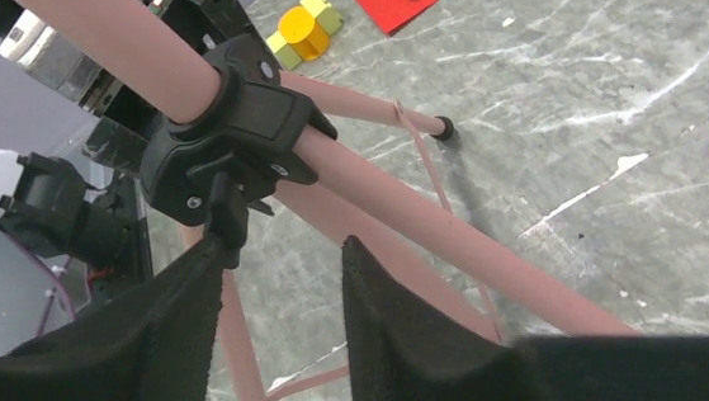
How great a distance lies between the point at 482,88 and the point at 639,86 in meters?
0.117

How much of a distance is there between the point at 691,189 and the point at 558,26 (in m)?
0.178

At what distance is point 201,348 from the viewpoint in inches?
4.45

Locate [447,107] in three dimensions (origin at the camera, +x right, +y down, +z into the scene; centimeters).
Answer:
(7.9, -8.1, 48.4)

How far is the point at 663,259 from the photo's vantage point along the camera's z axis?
0.348 meters

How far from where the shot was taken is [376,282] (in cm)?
10.7

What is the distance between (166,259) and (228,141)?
45.3 cm

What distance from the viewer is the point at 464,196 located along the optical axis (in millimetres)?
435

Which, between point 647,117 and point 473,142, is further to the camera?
point 473,142

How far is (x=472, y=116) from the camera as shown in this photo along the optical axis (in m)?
0.466

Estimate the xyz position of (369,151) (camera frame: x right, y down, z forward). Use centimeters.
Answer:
(1.2, -4.5, 50.3)

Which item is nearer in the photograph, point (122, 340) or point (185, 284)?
point (122, 340)

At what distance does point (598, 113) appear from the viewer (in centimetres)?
41.3

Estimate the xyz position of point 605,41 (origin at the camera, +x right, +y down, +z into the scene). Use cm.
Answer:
(19.2, -12.3, 43.6)

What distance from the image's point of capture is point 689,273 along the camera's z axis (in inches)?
13.33

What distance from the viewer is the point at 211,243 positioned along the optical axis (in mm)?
134

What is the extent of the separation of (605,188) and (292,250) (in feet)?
0.838

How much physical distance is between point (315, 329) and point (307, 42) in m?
0.310

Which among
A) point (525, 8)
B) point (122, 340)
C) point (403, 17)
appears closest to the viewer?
point (122, 340)

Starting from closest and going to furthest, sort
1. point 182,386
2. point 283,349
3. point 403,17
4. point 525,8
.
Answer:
point 182,386
point 283,349
point 525,8
point 403,17

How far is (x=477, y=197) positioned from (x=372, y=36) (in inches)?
9.36

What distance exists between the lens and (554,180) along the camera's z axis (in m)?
0.405
